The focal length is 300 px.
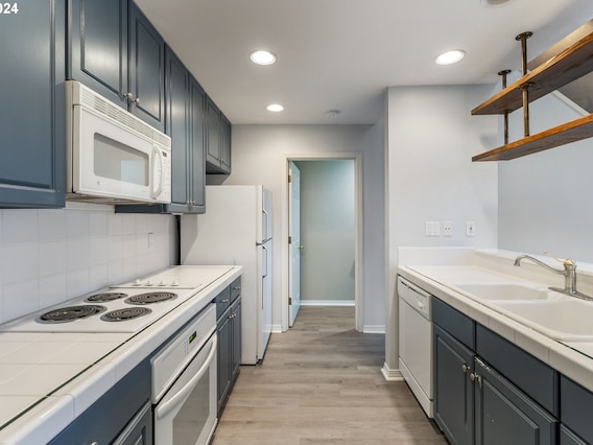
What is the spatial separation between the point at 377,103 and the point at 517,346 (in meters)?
2.35

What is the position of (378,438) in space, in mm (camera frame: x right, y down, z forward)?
(493, 1293, 1812)

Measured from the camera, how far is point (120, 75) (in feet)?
4.69

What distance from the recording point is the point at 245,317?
275 centimetres

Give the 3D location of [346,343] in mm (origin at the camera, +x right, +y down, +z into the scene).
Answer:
(525, 1269, 3189)

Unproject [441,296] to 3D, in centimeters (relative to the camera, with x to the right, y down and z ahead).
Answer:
(82, 42, 170)

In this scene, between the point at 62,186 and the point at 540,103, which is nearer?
the point at 62,186

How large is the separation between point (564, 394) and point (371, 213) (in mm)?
2619

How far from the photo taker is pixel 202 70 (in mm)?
2257

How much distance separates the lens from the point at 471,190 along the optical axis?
2.44m

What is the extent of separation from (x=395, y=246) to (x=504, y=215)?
1.34 meters

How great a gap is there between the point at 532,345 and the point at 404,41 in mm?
1723

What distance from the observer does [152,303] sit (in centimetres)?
151

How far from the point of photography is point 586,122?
1280mm

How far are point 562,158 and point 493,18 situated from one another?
1987 millimetres

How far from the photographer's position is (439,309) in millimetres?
1747

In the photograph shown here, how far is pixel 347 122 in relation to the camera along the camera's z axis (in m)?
3.41

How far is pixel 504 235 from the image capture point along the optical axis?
9.74ft

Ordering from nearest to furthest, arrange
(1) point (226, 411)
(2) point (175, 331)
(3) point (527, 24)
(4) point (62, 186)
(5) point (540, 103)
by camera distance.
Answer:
(4) point (62, 186) < (2) point (175, 331) < (3) point (527, 24) < (1) point (226, 411) < (5) point (540, 103)

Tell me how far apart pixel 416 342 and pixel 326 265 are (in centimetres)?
252

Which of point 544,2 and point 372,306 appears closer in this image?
point 544,2

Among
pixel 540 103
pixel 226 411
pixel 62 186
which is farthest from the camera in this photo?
pixel 540 103

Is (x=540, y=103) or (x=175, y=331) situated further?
(x=540, y=103)
